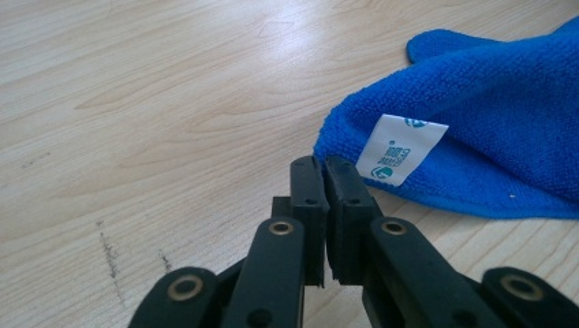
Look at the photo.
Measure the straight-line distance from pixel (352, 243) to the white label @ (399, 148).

41 millimeters

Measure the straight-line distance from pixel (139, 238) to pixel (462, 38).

239 millimeters

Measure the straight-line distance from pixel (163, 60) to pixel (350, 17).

142 millimeters

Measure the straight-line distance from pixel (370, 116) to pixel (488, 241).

87 millimeters

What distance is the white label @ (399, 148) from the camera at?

100 millimeters

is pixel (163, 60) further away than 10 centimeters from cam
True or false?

true

